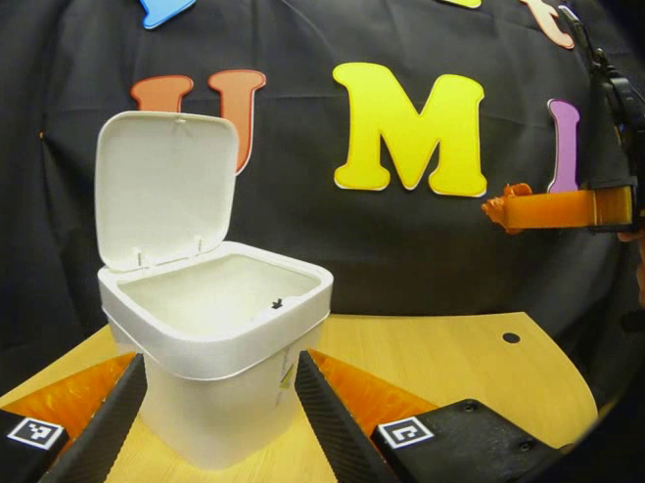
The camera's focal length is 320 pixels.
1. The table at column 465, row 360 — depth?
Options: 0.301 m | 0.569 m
0.569 m
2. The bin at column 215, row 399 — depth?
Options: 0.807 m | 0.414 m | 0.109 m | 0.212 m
0.212 m
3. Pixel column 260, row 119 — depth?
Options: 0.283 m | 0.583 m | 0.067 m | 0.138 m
0.583 m
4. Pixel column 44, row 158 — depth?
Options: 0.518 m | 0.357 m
0.518 m
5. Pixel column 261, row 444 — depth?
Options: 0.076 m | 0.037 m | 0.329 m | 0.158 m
0.329 m
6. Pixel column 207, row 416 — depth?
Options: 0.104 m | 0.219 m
0.219 m
